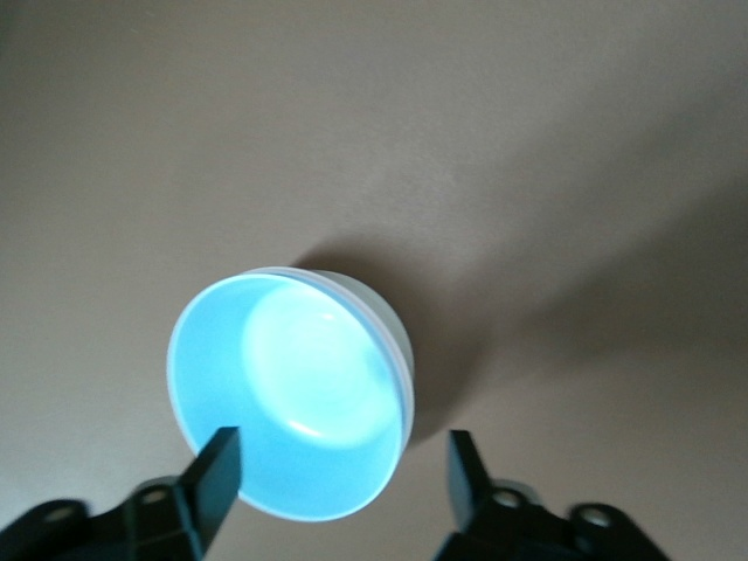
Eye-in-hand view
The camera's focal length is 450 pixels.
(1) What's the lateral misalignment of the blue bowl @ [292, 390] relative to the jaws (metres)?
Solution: 0.035 to the left
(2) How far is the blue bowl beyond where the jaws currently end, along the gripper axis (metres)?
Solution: 0.085
